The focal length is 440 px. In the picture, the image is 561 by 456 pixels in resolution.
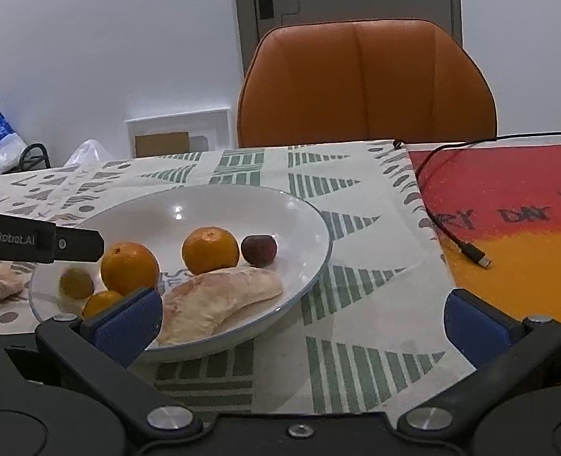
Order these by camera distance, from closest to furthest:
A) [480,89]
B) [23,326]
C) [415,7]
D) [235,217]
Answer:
[23,326] → [235,217] → [480,89] → [415,7]

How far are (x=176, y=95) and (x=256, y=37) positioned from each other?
1.350ft

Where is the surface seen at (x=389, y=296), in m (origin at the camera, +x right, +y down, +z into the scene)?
(0.069, 0.044, 0.275)

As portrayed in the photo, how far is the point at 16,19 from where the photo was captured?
5.301 ft

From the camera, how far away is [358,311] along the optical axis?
27.0 centimetres

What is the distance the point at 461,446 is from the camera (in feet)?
0.180

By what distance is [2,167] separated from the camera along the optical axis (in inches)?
67.10

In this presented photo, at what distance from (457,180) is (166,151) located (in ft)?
5.082

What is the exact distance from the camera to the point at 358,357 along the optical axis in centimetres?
23.5

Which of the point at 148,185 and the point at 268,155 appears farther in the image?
the point at 268,155

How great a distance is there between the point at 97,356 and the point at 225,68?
1.756 metres

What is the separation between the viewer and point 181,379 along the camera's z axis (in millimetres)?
235

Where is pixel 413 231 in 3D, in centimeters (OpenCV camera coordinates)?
(9.9, 0.3, 32.2)

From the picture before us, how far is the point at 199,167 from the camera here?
0.535 m

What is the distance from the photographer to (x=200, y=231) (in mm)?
305

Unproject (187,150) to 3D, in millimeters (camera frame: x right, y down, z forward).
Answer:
(-393, -322, 1810)

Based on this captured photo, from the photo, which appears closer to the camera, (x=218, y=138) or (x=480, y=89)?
(x=480, y=89)

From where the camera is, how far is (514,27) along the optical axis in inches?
43.33

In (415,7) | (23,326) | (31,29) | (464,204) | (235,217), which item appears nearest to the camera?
(23,326)

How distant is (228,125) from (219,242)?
1541 millimetres

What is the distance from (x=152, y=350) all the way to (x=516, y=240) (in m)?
0.284

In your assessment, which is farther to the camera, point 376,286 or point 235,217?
point 235,217

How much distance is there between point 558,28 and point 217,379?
1121 millimetres
